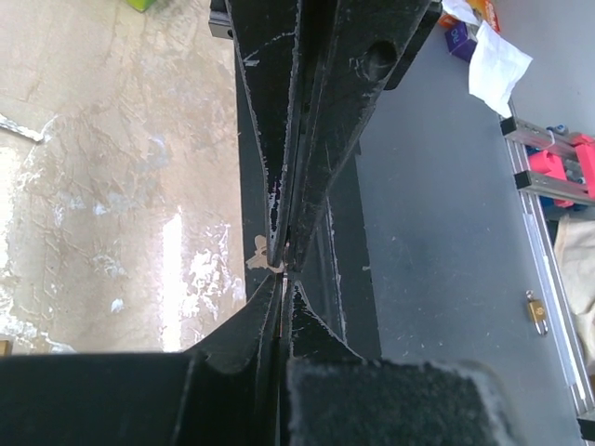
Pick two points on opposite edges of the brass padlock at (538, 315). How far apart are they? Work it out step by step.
Real size ≈ 6.5 cm
Edge pixels: (534, 295), (542, 335)
Apparent size = sqrt((542 - 534)^2 + (335 - 295)^2) = 41 px
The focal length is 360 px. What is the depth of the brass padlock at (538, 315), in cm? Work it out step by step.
Depth = focal length * real size / apparent size = 360 * 6.5 / 41 = 57.1 cm
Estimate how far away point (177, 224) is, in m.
0.319
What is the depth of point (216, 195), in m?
0.347
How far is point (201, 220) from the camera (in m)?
0.332
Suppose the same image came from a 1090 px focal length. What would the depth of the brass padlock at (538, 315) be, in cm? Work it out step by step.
Depth = focal length * real size / apparent size = 1090 * 6.5 / 41 = 172.8 cm
